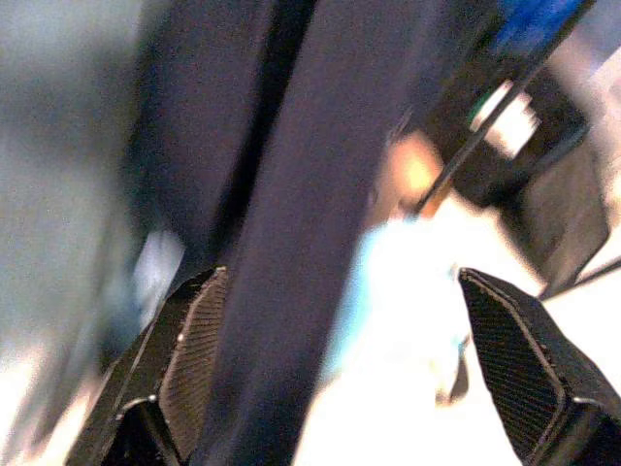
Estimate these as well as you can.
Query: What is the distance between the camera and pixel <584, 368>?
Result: about 2.9 inches
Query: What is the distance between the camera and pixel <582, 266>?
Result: about 38.4 inches
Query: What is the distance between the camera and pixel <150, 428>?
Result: about 2.7 inches
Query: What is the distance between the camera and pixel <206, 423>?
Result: about 3.3 inches
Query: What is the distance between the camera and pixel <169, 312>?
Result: about 3.4 inches
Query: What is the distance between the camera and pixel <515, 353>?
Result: about 3.3 inches
